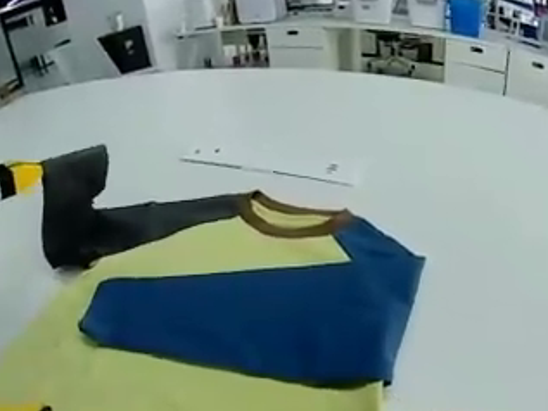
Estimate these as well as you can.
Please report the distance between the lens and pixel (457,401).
approx. 22.7 cm
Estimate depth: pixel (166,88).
approx. 105.0 cm
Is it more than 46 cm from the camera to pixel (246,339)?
no
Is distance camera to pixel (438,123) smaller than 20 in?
no
